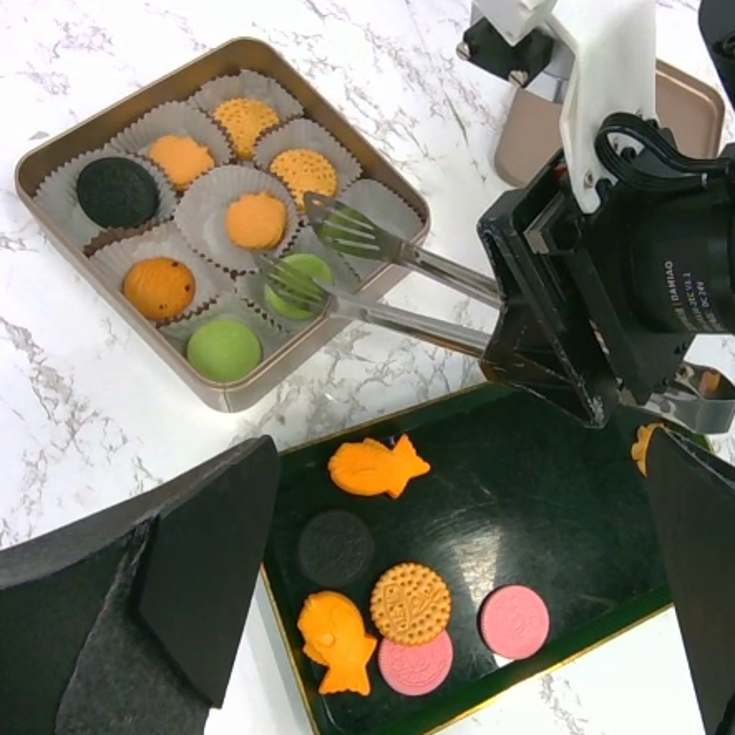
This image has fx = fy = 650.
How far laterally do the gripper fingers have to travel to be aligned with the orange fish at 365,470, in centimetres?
5.9 cm left
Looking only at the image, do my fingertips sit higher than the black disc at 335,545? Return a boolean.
true
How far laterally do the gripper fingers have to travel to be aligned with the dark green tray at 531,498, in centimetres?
4.6 cm right
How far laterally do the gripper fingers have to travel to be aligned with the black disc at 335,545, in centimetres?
7.6 cm left
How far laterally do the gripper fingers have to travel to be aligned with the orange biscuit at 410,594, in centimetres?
3.1 cm left
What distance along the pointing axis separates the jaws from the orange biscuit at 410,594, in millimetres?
~63 mm
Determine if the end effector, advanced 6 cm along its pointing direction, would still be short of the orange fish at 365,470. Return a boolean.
true
